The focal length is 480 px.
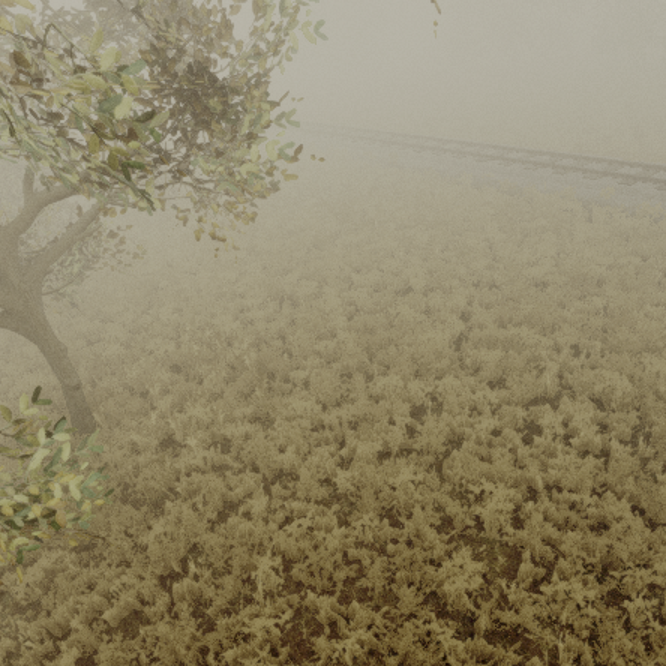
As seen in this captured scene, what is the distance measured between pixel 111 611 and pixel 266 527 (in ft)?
7.69

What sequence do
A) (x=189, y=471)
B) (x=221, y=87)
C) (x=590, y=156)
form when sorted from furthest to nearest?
(x=590, y=156)
(x=189, y=471)
(x=221, y=87)

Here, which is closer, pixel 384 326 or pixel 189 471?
pixel 189 471

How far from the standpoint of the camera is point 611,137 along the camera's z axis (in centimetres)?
2368

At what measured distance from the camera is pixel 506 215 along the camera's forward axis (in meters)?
17.3

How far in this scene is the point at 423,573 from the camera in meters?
6.78

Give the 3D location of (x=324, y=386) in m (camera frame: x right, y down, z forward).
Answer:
(-0.18, 1.07, 9.52)

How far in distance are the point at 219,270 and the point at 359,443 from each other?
26.7ft

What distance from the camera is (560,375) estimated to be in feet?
33.5

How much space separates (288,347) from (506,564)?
6171mm

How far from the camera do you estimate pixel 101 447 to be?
16.1 feet

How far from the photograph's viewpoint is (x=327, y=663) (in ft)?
19.2

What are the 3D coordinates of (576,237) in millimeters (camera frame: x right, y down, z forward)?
(7272, -2840, 14933)

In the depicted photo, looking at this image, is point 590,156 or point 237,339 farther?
point 590,156

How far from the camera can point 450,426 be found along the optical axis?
8931 mm

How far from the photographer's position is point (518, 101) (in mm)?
34588

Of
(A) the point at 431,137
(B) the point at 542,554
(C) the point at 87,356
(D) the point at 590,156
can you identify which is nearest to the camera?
(B) the point at 542,554

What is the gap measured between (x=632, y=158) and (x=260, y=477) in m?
20.6

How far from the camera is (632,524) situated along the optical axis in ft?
22.1

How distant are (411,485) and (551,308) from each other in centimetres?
624

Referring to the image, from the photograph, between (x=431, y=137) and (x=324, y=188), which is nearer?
(x=324, y=188)
